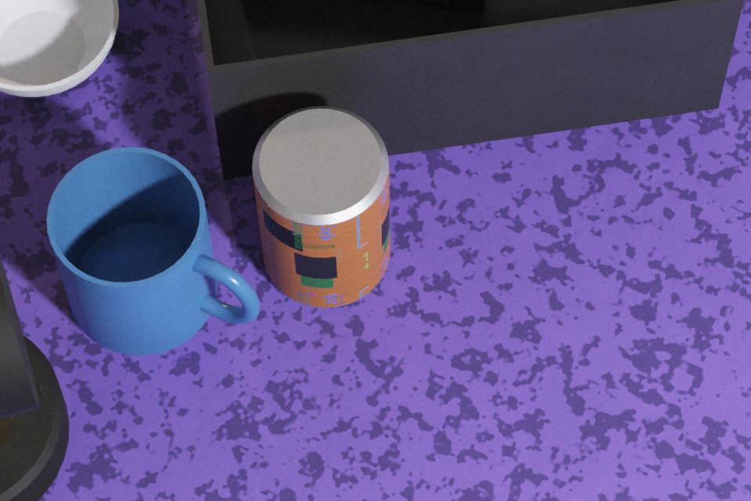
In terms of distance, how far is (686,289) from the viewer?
1303 millimetres

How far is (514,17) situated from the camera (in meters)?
1.386

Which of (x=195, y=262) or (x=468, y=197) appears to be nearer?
(x=195, y=262)

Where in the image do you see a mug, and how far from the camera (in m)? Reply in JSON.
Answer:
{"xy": [137, 239], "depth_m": 1.318}

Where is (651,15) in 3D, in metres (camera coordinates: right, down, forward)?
(0.153, -0.130, 1.252)

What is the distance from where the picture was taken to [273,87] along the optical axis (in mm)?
1257

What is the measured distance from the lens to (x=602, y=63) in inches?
50.81

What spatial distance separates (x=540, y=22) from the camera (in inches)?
49.05

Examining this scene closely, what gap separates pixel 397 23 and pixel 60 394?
1.051ft

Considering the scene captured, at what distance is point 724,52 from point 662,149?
0.076 m

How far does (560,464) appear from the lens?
49.41 inches

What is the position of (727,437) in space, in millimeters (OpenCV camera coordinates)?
(196, 104, 1261)

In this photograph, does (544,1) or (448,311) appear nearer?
(448,311)

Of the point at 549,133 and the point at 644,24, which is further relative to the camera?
the point at 549,133

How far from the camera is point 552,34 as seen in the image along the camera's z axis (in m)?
1.254

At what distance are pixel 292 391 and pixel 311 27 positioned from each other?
0.241 meters

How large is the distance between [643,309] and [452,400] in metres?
0.124

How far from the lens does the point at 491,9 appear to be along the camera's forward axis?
1.389 m
